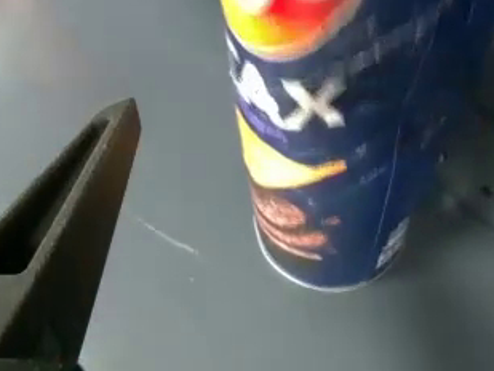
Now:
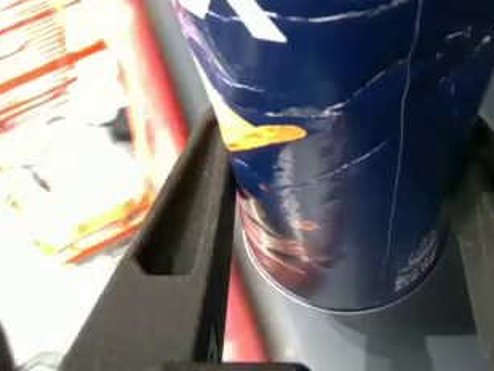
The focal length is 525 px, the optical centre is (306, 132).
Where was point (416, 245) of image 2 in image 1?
on the gripper
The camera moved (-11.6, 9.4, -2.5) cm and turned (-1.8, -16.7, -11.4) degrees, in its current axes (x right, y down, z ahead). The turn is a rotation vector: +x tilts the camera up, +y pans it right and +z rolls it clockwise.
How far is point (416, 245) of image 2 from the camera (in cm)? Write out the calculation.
Match in image 1: it moves with the camera, so can't triangulate
Estimated depth ≈ 12.4 cm
